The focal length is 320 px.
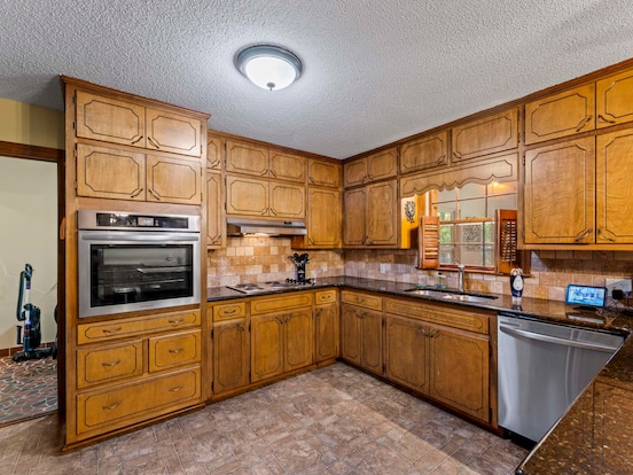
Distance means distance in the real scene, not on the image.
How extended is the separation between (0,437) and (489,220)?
4.38 m

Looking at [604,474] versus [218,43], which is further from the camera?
[218,43]

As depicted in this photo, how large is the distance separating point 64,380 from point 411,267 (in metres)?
3.36

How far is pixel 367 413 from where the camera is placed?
8.66 feet

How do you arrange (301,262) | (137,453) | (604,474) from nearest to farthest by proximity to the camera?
(604,474), (137,453), (301,262)

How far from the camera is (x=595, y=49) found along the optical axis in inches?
72.2

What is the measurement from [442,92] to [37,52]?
258cm

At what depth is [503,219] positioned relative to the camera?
2.75 m

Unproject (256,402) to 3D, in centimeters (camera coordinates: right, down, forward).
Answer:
(-53, 147, 288)

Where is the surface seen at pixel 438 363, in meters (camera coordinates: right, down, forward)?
(1.03, 1.06, 2.68)

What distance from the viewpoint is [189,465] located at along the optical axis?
2071 millimetres

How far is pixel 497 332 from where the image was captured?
2.31 meters

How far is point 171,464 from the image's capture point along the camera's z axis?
2.08m

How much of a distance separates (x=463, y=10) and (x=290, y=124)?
1.75m

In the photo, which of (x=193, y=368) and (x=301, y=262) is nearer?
(x=193, y=368)

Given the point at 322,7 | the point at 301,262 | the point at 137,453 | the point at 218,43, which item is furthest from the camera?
the point at 301,262

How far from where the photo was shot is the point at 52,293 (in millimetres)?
4507

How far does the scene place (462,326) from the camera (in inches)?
98.7

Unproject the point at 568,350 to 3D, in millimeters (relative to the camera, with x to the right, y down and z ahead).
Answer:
(1571, 704, 1968)

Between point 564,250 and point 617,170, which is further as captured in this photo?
point 564,250

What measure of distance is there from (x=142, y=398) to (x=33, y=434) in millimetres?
805

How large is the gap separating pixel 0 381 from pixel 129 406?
2067 mm

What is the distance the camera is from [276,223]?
141 inches
